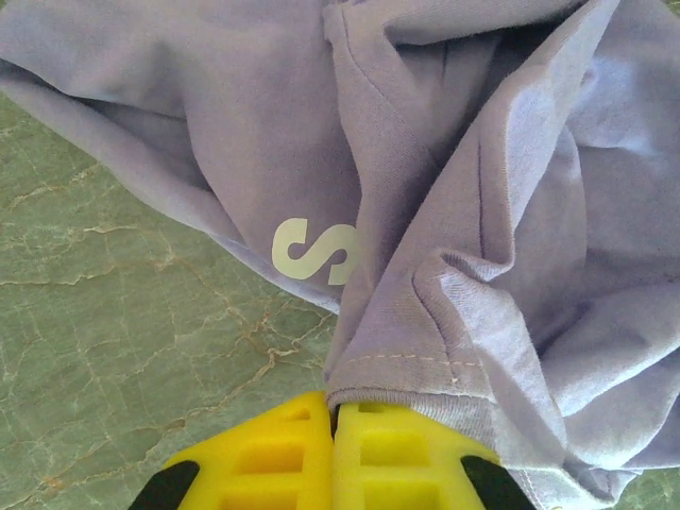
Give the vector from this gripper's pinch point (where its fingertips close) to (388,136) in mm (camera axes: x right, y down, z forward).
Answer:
(15, -72, 36)

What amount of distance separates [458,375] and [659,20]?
0.166m

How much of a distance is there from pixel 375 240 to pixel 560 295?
10.5cm

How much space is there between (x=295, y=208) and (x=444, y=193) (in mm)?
70

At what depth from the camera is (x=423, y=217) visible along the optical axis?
0.109 metres

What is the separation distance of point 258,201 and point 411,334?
0.094 meters

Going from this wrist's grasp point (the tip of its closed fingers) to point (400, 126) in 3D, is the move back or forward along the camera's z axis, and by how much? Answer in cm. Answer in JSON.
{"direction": "forward", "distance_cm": 3.7}

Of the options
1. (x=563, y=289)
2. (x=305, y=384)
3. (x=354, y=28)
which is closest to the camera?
(x=354, y=28)

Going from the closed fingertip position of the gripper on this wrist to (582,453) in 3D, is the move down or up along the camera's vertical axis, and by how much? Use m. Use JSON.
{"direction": "down", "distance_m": 0.045}

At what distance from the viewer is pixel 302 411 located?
0.079 meters

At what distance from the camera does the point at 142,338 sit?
0.645 ft

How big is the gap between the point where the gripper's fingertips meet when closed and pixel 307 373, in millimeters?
113

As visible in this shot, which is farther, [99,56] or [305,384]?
[305,384]

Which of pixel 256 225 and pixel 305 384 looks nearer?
pixel 256 225

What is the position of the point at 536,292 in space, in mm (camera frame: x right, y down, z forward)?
(85, 15, 176)

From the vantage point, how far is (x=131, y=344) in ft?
0.645

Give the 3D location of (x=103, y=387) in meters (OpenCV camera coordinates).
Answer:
(-0.110, 0.063, 0.198)

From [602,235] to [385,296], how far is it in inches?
5.54

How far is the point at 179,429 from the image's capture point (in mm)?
202

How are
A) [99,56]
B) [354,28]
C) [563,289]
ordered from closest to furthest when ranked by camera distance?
[354,28] → [99,56] → [563,289]

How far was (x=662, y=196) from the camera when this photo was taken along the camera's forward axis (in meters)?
0.180

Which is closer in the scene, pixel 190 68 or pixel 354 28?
pixel 354 28

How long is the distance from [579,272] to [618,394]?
54 mm

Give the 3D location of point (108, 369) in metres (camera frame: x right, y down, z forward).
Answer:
(-0.107, 0.054, 0.197)

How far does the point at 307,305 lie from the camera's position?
0.200 m

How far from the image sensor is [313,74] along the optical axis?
15.7 centimetres

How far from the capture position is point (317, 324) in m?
0.202
